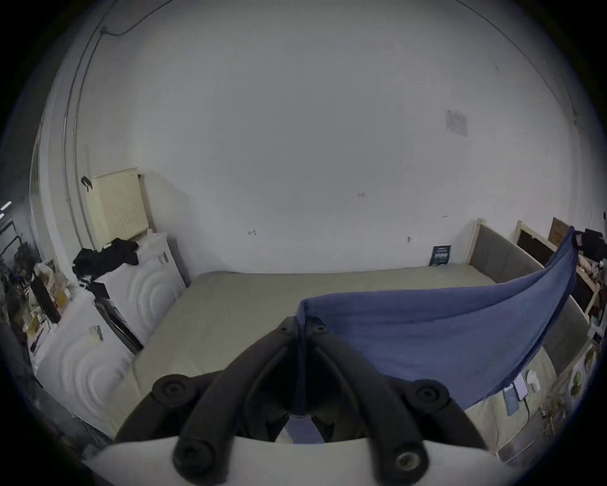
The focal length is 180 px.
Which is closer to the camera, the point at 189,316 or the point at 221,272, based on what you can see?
the point at 189,316

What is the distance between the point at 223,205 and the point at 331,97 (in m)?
0.849

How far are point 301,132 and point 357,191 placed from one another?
0.431 meters

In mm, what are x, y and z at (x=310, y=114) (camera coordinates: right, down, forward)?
(36, -653, 757)

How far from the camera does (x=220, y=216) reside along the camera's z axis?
1.016 metres

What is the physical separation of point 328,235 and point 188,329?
2.955 ft

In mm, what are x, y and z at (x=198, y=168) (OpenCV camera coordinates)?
(-625, -446, 890)

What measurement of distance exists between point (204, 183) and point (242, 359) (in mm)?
1110

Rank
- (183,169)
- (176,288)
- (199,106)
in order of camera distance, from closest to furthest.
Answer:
(199,106) → (183,169) → (176,288)

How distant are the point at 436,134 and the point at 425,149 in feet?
0.432

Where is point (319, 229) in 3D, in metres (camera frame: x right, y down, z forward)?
(0.091, -0.083, 1.021)

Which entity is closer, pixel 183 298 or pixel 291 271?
pixel 183 298

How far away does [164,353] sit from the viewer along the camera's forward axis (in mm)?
533

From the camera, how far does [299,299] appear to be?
886 millimetres

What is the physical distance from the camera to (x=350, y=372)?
0.058 meters

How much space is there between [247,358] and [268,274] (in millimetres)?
1089

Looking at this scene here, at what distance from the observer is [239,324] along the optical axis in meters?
0.732

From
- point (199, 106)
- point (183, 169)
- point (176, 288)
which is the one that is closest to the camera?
point (199, 106)

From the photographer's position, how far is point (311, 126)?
0.785 metres

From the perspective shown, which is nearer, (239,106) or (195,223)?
(239,106)

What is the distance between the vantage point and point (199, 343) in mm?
617

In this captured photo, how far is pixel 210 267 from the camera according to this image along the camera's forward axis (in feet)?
3.895

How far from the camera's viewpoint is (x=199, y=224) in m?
1.048
